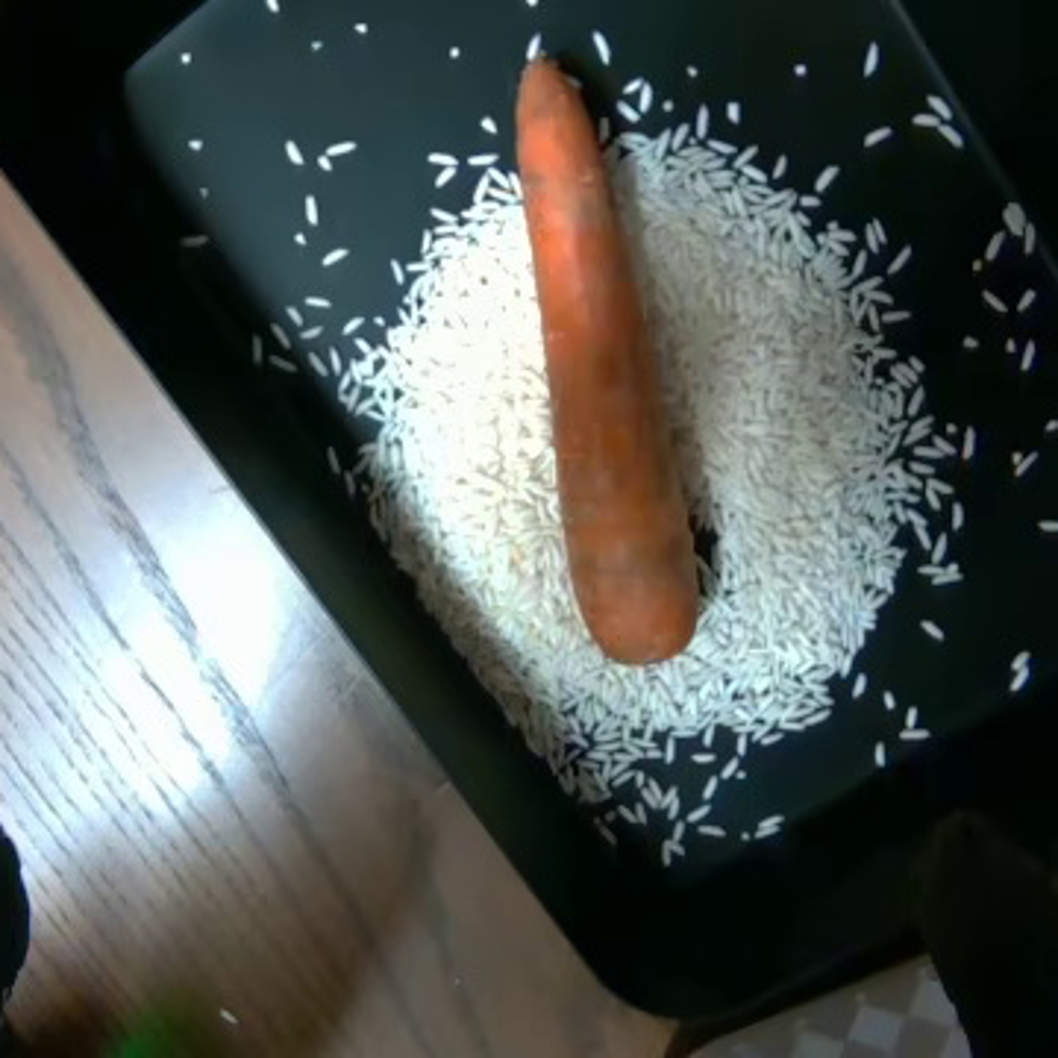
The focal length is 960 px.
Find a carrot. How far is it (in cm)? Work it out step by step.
Pixel: (621, 501)
Endpoints: (548, 61), (648, 658)
Span in the image = sqrt((648 - 548)^2 + (658 - 61)^2) = 605 px
Real span ≈ 13.0 cm
Distance from the camera = focal length * real span / span in the image = 960 * 13.0 / 605 = 20.6 cm
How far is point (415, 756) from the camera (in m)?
0.255
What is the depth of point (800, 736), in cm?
24.1
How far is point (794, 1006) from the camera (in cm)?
25.8
